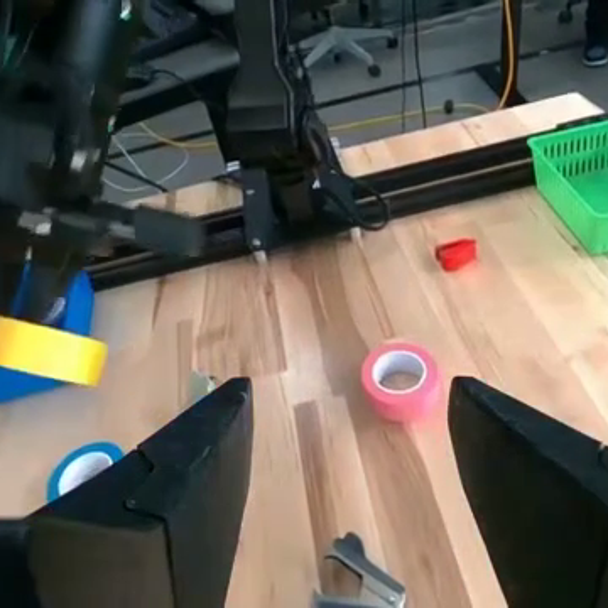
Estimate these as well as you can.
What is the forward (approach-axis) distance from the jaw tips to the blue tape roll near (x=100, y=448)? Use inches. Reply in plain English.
Looking down the gripper's axis, the fingertips are behind the blue tape roll near (x=100, y=448) by 11 inches.
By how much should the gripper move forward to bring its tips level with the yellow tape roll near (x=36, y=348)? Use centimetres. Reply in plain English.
The fingertips would draw level with the yellow tape roll near (x=36, y=348) after a forward move of 16 centimetres.
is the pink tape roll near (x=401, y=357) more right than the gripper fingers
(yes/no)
Yes.
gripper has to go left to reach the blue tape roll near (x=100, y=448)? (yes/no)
Yes.
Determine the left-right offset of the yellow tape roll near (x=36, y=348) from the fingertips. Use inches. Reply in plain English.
Compared with the fingertips, the yellow tape roll near (x=36, y=348) sits off to the side by 6 inches left.
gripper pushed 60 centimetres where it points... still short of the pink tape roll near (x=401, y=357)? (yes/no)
No.
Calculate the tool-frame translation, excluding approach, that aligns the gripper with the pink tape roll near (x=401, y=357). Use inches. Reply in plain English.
The in-plane displacement from the gripper axis to the pink tape roll near (x=401, y=357) amounts to 3 inches right and 6 inches down.
